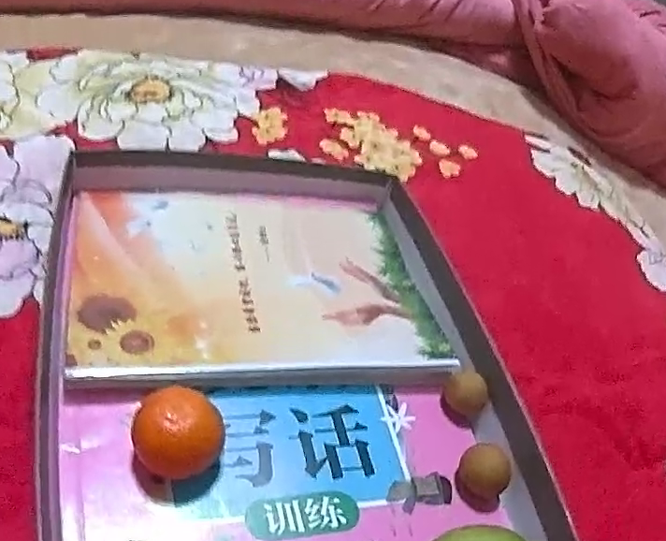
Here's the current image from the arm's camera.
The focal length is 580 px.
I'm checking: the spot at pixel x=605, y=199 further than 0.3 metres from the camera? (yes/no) Yes.
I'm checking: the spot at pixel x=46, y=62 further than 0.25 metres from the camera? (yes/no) Yes.
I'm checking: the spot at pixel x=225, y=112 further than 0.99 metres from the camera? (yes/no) No.
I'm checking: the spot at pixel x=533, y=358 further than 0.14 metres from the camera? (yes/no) Yes.
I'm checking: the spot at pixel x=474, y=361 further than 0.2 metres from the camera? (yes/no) Yes.
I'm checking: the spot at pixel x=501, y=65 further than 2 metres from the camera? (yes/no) No.
